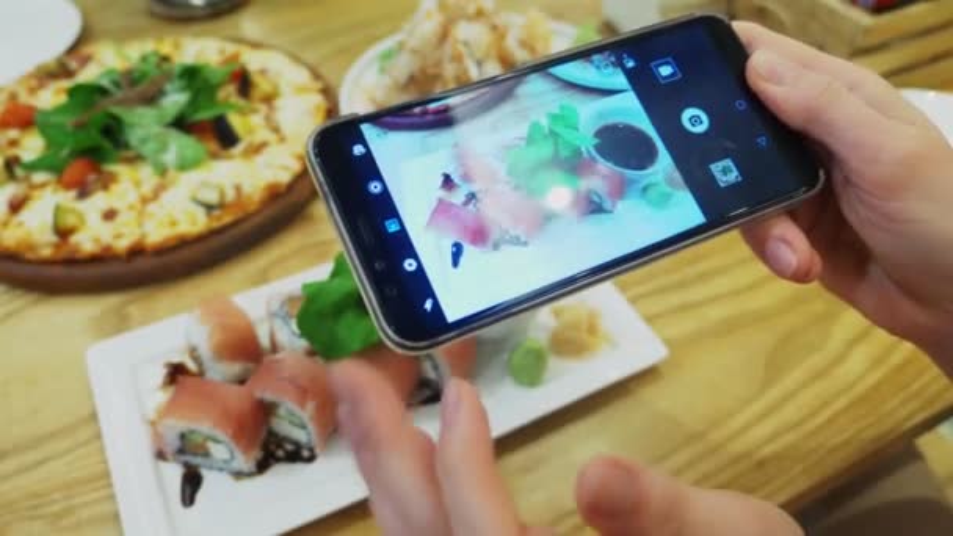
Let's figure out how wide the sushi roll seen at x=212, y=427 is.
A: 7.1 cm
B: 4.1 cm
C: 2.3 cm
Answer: B
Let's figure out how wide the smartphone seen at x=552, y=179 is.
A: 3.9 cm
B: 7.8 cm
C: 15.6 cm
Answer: B
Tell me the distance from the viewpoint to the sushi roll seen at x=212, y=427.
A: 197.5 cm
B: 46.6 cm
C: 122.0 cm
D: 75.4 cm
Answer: B
